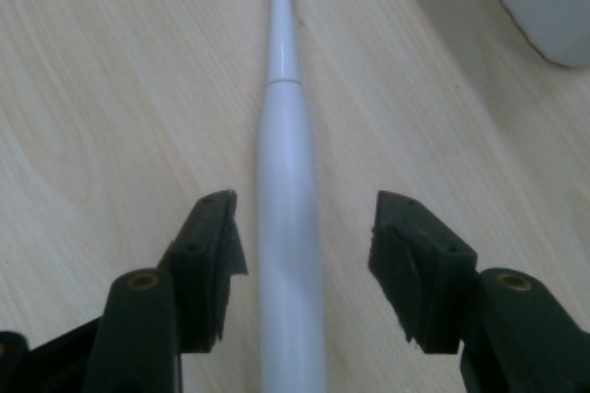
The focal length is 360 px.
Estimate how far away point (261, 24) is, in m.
0.171
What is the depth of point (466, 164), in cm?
16.4
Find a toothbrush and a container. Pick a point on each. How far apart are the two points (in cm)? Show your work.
Toothbrush: pixel (285, 244), depth: about 13.9 cm
Container: pixel (574, 27), depth: about 14.5 cm
Offset across the image: about 14.6 cm
Depth offset = 14.5 - 13.9 = 0.6 cm
Total distance = sqrt(offset across the image^2 + depth offset^2) = sqrt(14.6^2 + 0.6^2) = 14.6 cm
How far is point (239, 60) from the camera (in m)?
0.169
